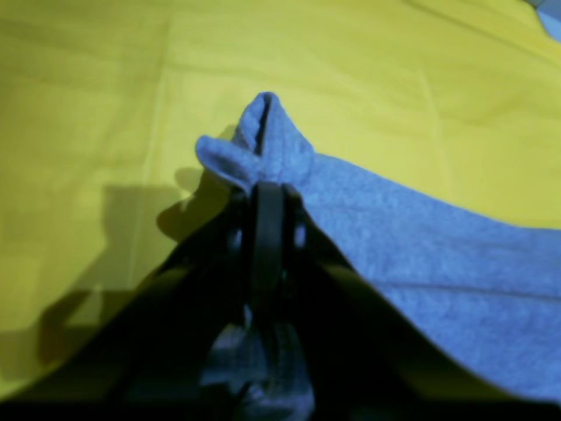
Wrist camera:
- Which is nearer in depth, point x=453, y=136 or point x=20, y=135?
- Point x=20, y=135.
- Which is nearer in depth, point x=56, y=299 or point x=185, y=106?
- Point x=56, y=299.
- Which is nearer in depth, point x=159, y=218 or point x=507, y=112?
- Point x=159, y=218.
- Looking at this photo, what's the depth of point x=346, y=128?
- 22 centimetres.
- Could you tell me how far apart point x=453, y=136 and point x=159, y=218 really are?
- 22 centimetres.
- Point x=507, y=112 and point x=346, y=128: distance?
- 15 centimetres.
- how far point x=185, y=106 from point x=56, y=299
- 13 centimetres.
